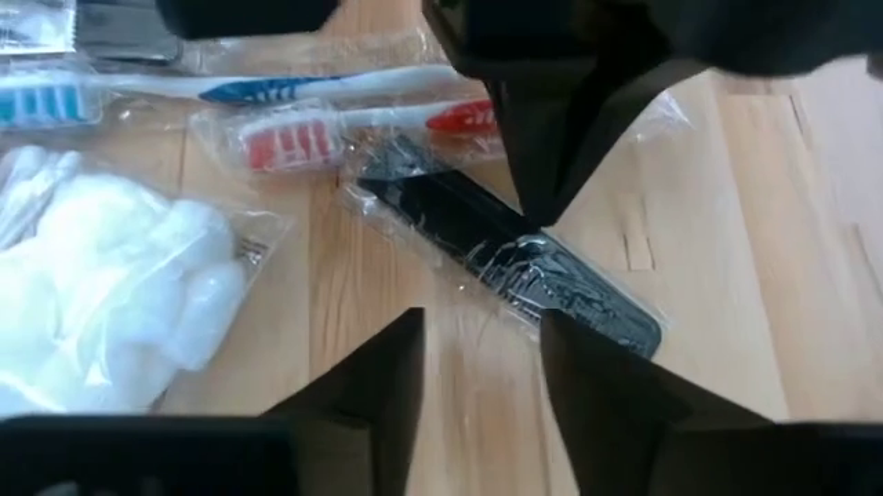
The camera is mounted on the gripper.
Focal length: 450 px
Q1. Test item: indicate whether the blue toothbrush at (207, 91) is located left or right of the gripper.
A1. left

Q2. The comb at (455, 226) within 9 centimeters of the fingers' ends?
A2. Yep.

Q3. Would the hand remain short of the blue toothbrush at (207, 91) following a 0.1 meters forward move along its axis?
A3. Nope.

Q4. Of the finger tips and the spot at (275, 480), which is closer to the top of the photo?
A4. The finger tips.

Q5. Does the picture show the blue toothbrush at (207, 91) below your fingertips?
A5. Nope.

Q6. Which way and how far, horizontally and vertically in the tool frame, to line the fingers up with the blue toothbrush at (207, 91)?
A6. 9.6 centimeters to the left; 5.3 centimeters up.

